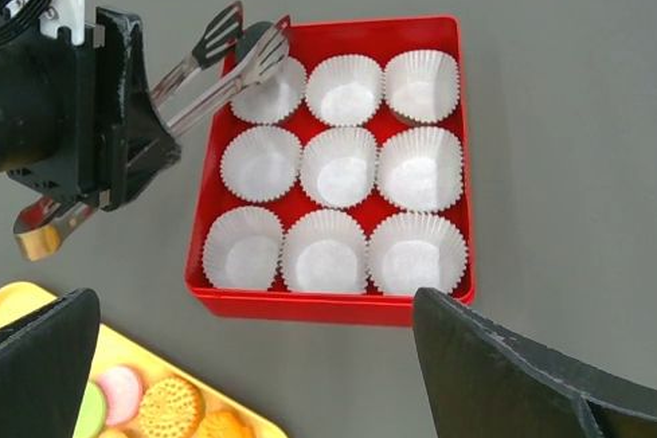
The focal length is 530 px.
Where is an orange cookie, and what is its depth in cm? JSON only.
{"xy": [169, 410], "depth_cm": 38.5}
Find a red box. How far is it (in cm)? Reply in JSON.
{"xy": [376, 38], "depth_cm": 46.8}
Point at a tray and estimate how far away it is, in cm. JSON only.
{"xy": [15, 300], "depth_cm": 46.5}
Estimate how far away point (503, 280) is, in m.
0.390
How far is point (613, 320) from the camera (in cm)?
36.3
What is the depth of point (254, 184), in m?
0.459
